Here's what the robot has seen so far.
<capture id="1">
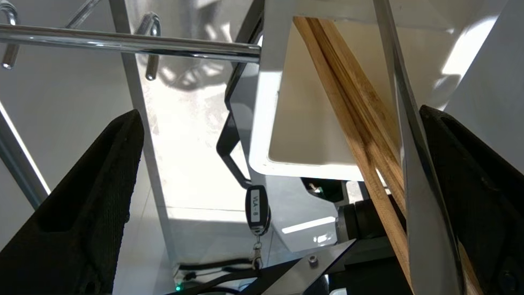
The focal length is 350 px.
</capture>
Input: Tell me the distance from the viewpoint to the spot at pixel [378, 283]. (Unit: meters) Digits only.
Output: 0.341
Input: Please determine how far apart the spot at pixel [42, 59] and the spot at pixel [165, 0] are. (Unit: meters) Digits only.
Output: 0.358
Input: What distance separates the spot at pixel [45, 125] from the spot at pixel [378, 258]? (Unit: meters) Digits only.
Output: 0.450
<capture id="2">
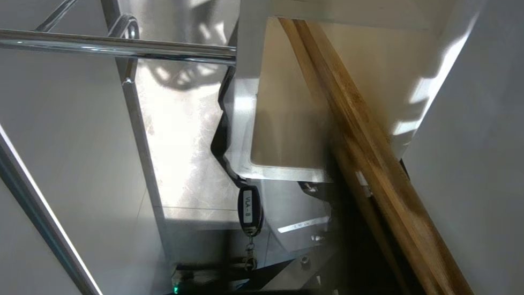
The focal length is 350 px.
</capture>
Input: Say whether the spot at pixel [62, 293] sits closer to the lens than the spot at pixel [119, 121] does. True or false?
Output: true
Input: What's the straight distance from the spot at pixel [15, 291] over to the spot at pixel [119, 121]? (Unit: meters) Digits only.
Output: 0.414
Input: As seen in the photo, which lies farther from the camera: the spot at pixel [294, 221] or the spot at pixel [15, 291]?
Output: spot at pixel [294, 221]
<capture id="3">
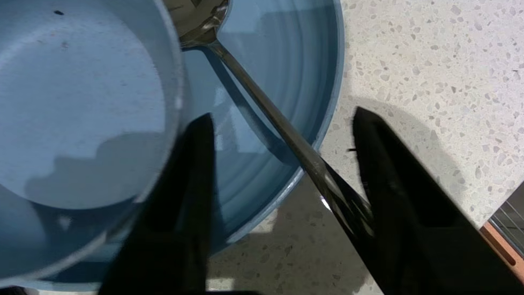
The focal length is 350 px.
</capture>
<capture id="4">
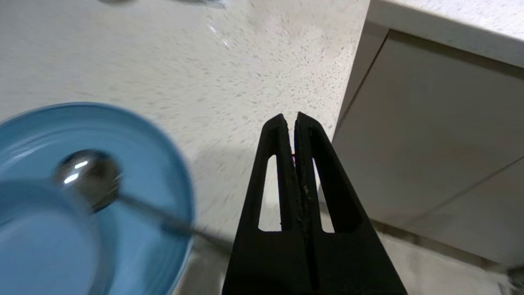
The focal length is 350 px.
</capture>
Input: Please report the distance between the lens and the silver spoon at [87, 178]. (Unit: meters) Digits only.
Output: 0.273
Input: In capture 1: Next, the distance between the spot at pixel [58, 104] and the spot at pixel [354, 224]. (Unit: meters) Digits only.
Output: 0.445
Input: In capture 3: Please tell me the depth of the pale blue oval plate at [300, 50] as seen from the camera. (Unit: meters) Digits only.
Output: 0.160
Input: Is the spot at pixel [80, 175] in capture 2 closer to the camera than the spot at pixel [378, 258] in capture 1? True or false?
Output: false
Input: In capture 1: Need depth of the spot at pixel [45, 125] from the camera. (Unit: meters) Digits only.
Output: 0.467
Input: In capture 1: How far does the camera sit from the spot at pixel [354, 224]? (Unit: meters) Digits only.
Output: 0.439
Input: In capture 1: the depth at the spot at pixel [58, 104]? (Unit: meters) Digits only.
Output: 0.497
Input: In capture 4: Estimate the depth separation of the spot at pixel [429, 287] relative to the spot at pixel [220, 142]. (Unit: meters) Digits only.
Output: 0.773
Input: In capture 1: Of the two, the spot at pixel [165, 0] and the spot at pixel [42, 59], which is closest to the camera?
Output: spot at pixel [42, 59]
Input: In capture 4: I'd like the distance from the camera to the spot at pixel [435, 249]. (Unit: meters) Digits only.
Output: 1.146
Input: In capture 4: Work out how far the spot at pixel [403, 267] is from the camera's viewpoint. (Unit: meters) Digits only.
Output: 1.120
